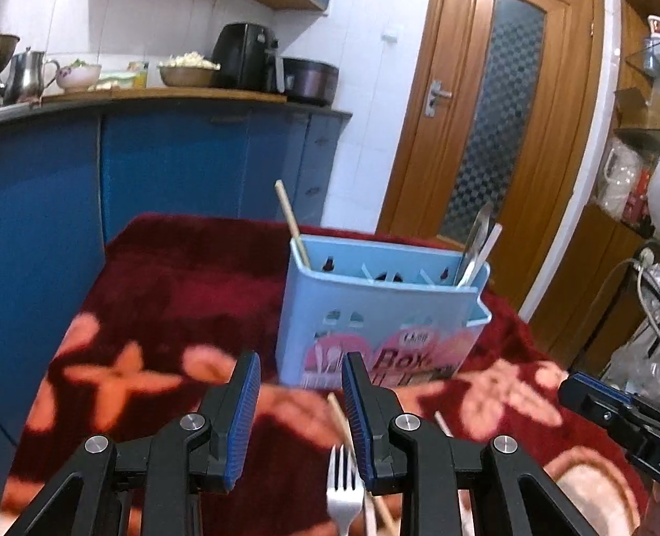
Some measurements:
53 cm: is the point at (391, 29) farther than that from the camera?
yes

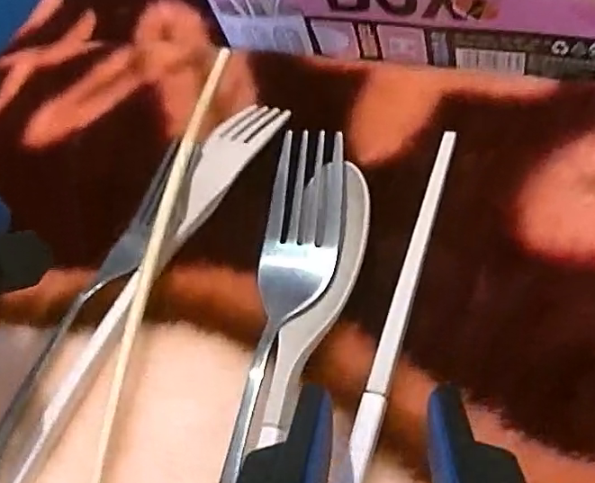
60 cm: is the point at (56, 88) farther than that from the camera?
no

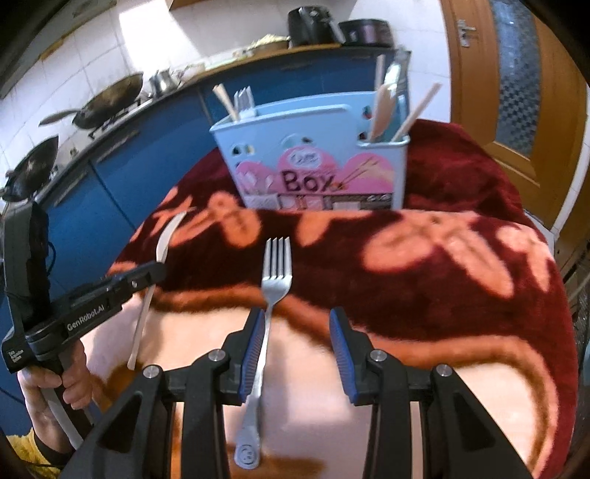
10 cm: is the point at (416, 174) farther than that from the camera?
yes

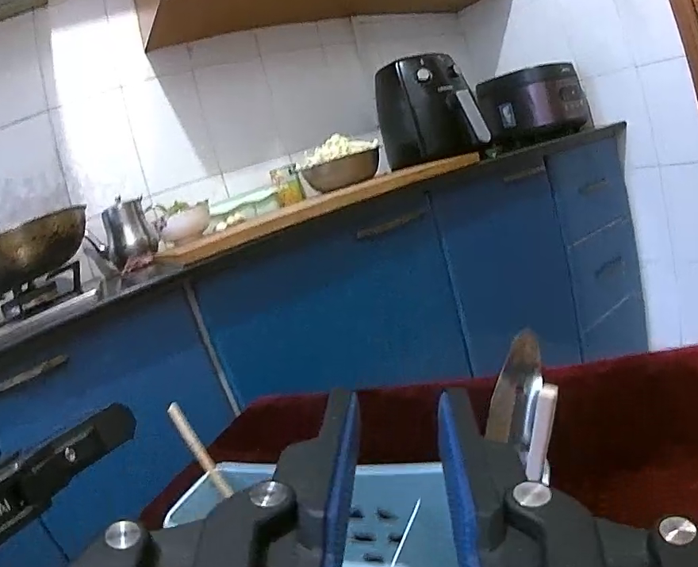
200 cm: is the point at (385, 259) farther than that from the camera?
no

